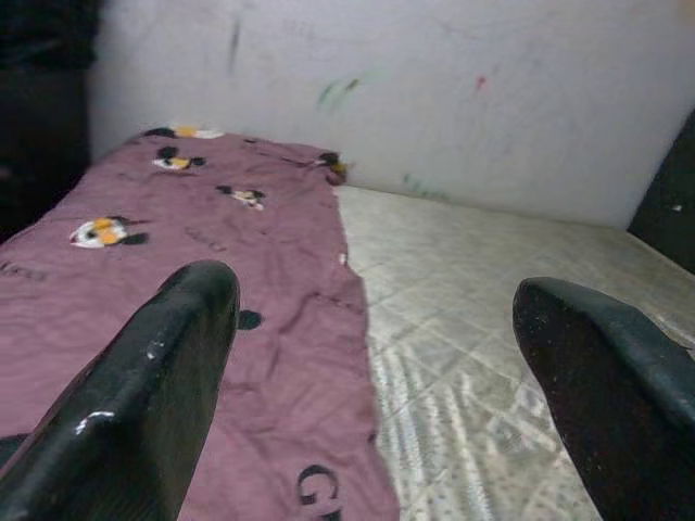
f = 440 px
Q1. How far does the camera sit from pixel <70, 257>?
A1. Approximately 75.7 cm.

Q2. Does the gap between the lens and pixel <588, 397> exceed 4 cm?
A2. Yes.

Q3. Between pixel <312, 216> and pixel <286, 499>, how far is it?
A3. Close to 73.3 cm.

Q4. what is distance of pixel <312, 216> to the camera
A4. Roughly 109.0 cm from the viewpoint.

